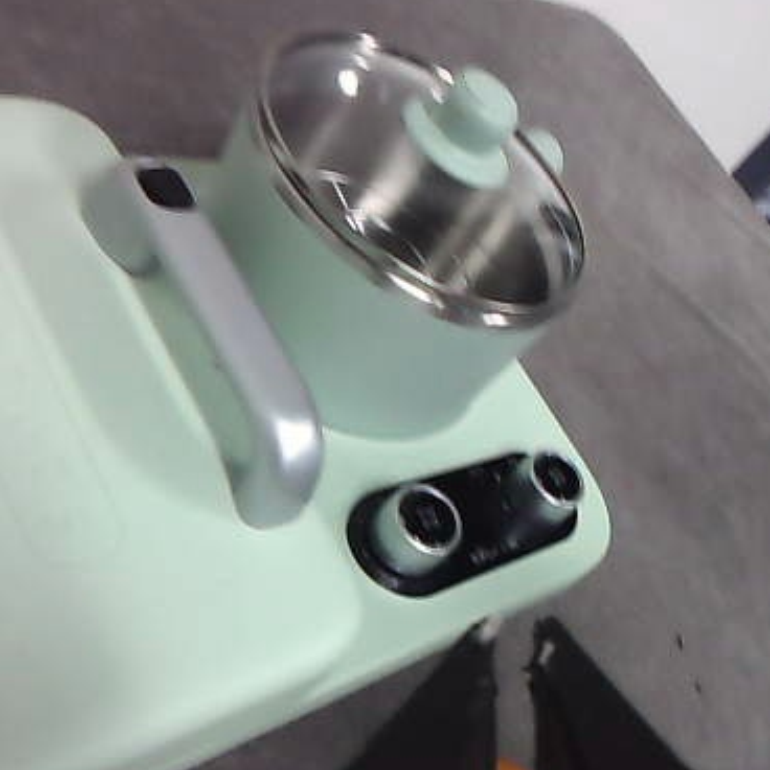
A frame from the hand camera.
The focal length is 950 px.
Would moving the gripper leftward in the image take it from the lid near (400, 155) toward the mint-green griddle near (65, 620)? Answer in JSON. Answer: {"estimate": "yes"}
If motion from the mint-green griddle near (65, 620)'s position to the lid near (400, 155)'s position continued one more equal step, would it end up to the left or right of the lid near (400, 155)? Answer in JSON. Answer: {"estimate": "right"}
Using a heat-style depth colormap where near is light and far is dark, would the mint-green griddle near (65, 620) or the lid near (400, 155) be the lighter patch? Answer the lid near (400, 155) or the mint-green griddle near (65, 620). Answer in JSON. Answer: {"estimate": "the mint-green griddle"}
After a quarter turn clockwise of the image, which of the lid near (400, 155) or the knob near (419, 528) lies closer to the left edge? Answer in JSON. Answer: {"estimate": "the knob"}
